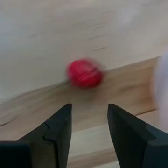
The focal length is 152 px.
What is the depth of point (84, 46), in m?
0.098
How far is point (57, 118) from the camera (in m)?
0.079
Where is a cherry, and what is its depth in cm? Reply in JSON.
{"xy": [85, 73], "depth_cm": 10.0}
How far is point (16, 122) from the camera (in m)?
0.115
